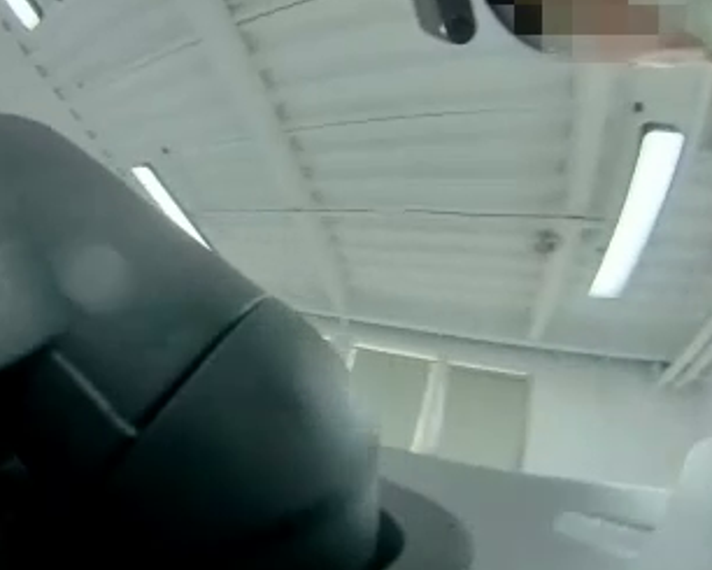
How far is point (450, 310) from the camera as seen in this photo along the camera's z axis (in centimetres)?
336.0

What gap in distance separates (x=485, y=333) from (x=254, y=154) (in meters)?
2.48

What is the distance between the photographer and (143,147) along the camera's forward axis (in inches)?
95.91

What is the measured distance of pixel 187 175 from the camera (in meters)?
2.63

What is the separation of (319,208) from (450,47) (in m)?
1.44

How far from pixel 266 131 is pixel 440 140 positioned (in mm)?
1017

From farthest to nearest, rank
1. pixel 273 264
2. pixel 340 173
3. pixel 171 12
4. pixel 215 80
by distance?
1. pixel 273 264
2. pixel 340 173
3. pixel 215 80
4. pixel 171 12

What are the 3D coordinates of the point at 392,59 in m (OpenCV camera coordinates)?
(0.246, -1.100, 1.626)

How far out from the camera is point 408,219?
8.412 ft

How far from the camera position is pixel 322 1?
1406mm

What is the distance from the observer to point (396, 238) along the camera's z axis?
2.75 metres

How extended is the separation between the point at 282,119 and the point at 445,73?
3.254ft

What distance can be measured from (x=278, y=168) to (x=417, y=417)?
7.954ft

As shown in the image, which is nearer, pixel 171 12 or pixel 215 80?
pixel 171 12

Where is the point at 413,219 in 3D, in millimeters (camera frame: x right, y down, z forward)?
(407, -448, 2553)

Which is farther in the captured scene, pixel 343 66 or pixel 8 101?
pixel 8 101

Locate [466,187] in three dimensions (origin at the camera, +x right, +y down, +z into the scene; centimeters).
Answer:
(69.4, -57.9, 221.7)

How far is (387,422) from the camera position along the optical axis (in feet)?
10.57

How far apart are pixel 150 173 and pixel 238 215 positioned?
35.52 inches

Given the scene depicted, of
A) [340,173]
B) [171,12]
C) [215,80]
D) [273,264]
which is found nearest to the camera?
[171,12]

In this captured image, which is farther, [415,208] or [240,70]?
[415,208]

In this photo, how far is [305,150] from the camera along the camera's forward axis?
2223mm

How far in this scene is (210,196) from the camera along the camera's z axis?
9.241 feet
